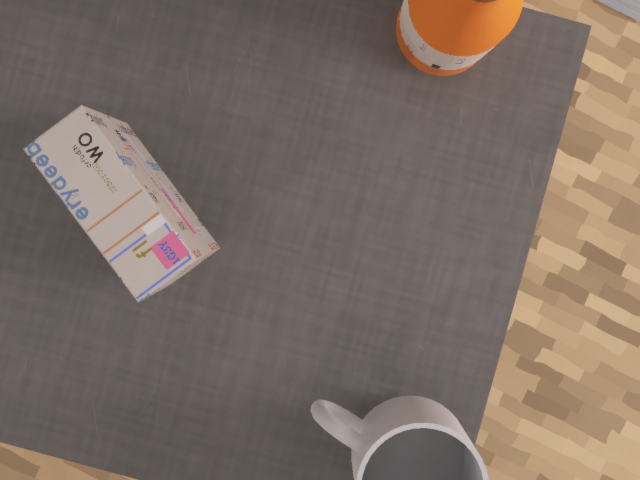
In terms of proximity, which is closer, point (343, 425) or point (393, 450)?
point (343, 425)

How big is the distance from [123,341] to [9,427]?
0.301 feet

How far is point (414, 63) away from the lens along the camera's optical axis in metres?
0.842

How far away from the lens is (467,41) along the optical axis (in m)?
0.703

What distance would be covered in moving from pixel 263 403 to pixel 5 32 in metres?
0.287

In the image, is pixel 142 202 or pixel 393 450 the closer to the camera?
pixel 142 202

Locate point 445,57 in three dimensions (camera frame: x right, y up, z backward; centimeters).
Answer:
(7.0, 10.2, -75.2)

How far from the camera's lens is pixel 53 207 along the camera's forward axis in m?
0.855

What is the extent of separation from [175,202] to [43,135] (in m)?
0.122

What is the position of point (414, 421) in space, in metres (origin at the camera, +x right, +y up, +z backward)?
(0.054, -0.103, -0.760)

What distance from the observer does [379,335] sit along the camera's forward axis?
33.77 inches

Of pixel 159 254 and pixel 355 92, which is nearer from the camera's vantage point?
pixel 159 254

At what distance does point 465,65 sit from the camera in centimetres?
79.7

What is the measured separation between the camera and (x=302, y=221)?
85.5 centimetres

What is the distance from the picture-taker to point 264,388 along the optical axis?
859 millimetres

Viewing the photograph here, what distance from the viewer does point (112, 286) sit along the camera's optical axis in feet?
2.810

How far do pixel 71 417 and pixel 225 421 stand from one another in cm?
9.9
